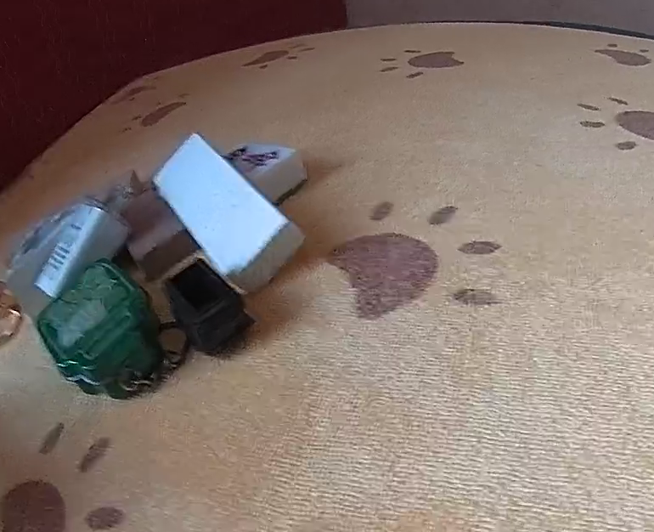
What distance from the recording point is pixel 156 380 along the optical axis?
171 millimetres

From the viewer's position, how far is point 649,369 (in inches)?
5.01

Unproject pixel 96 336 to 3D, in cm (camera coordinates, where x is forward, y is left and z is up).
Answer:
(16.7, 8.0, -1.9)

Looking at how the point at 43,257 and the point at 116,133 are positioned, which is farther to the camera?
the point at 116,133

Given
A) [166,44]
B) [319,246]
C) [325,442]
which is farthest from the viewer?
[166,44]

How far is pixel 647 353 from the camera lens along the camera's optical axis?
131mm

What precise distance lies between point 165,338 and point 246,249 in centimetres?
4.3

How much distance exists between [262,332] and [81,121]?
0.452 m

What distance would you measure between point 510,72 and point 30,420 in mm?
328

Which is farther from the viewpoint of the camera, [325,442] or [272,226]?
[272,226]

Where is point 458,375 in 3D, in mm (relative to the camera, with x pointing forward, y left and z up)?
(142, -37, -30)

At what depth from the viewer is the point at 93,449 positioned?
15.5 cm

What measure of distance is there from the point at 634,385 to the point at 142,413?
5.99 inches

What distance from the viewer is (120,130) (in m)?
0.419

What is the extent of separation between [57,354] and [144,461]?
0.056 m

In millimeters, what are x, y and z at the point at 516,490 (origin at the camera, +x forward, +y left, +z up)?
(110, -45, -53)

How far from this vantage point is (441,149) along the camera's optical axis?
0.808 ft

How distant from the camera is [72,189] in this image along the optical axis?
1.129ft

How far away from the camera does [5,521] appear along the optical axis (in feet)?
0.466

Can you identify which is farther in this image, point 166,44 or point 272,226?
point 166,44

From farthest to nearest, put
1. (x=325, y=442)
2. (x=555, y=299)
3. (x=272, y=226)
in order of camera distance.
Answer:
(x=272, y=226)
(x=555, y=299)
(x=325, y=442)

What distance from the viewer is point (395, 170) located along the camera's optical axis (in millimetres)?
238

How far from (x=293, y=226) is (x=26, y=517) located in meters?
0.135
